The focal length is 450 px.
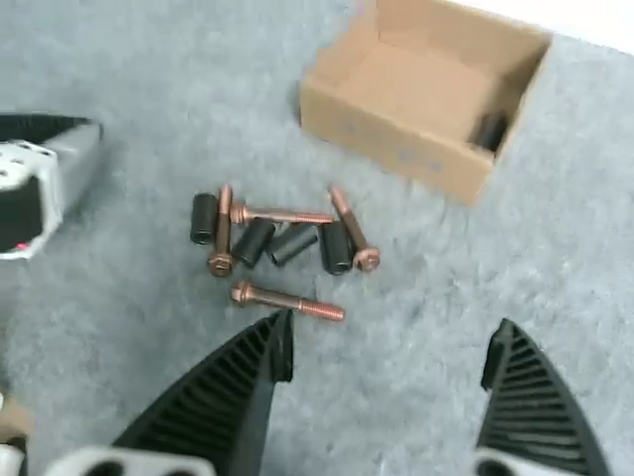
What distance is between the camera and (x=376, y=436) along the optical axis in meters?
0.257

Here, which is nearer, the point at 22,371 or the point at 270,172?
the point at 22,371

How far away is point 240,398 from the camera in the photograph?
9.3 centimetres

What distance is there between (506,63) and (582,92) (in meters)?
0.071

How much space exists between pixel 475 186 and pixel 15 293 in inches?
12.53

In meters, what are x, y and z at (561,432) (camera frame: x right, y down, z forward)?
(0.042, 0.035, 0.081)

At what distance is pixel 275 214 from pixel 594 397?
9.18 inches

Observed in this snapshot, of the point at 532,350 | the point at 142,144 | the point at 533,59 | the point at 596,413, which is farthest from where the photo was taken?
the point at 533,59

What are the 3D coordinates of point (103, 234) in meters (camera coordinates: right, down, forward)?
(-0.157, -0.003, 0.314)

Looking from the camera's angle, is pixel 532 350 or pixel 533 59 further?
pixel 533 59

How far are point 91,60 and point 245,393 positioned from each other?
402 millimetres

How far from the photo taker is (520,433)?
8.1 centimetres

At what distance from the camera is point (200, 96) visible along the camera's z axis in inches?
14.81

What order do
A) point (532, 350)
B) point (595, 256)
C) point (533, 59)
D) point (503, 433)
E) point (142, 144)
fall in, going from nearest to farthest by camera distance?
point (503, 433) < point (532, 350) < point (595, 256) < point (142, 144) < point (533, 59)

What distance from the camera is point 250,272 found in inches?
11.98

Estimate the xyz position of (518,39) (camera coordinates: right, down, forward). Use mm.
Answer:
(157, -165, 371)

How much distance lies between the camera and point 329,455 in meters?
0.252

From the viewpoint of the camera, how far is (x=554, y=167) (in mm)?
352

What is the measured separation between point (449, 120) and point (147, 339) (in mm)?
282

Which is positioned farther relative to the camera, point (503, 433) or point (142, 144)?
point (142, 144)

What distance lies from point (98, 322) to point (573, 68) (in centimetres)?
43.8

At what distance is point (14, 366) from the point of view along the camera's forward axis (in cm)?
27.0

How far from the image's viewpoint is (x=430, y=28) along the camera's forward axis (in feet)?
1.322
